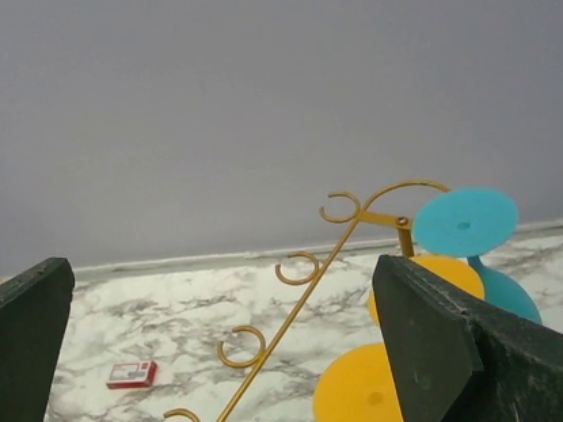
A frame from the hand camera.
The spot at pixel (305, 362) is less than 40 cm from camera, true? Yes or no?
No
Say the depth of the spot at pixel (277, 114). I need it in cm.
Looks like 78.0 cm.
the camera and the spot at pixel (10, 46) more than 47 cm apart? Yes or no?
Yes
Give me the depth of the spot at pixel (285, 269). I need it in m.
It's 0.903 m away.
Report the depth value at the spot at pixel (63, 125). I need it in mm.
The depth is 822 mm.
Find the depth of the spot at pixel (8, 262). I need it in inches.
41.8 in or so.
